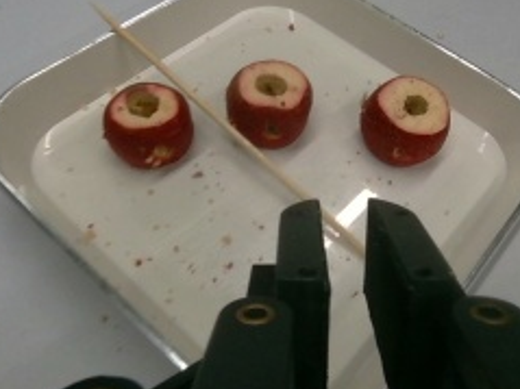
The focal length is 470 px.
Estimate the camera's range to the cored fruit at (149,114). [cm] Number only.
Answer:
15.8
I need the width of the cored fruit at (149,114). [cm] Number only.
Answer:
2.7
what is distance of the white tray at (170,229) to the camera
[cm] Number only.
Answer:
15.0
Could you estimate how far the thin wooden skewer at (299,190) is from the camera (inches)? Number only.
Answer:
6.4
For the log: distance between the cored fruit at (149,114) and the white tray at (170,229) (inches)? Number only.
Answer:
1.6
